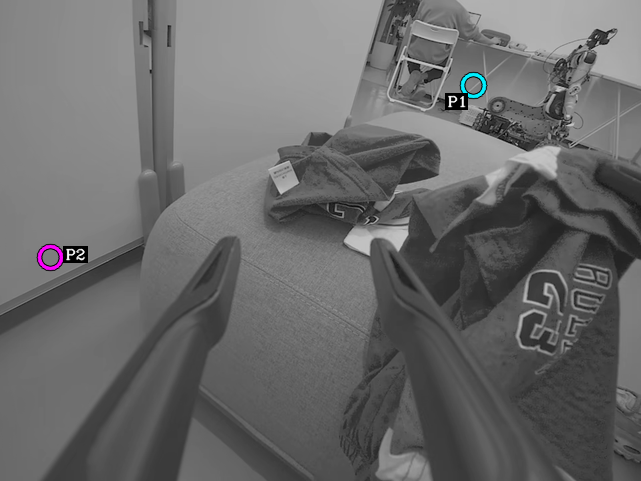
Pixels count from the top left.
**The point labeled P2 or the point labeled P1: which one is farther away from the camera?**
point labeled P1

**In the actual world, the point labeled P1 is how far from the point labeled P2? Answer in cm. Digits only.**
399.3

